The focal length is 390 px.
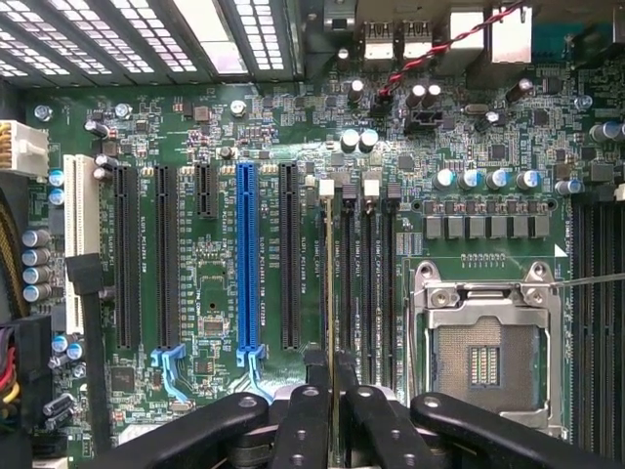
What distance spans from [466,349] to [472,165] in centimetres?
9.1

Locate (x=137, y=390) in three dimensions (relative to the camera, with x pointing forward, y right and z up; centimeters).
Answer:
(19.7, -9.0, -7.8)

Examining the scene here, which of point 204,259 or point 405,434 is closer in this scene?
point 405,434

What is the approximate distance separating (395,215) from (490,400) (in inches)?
4.05

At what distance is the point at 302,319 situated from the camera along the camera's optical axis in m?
0.194

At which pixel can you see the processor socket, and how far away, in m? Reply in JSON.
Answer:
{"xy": [486, 343], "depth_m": 0.189}

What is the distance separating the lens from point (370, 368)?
0.191 metres

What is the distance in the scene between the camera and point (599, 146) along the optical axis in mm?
190

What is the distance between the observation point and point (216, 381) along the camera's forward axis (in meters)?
0.196

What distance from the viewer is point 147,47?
0.158 meters

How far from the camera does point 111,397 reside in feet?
0.649

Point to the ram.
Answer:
(330, 292)

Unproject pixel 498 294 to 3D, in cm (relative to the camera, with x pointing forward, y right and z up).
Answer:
(18.8, 9.2, -2.7)

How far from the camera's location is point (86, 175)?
18.5 centimetres

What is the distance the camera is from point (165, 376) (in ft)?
0.593

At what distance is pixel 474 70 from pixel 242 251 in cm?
13.9

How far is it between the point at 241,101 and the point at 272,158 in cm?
3.4
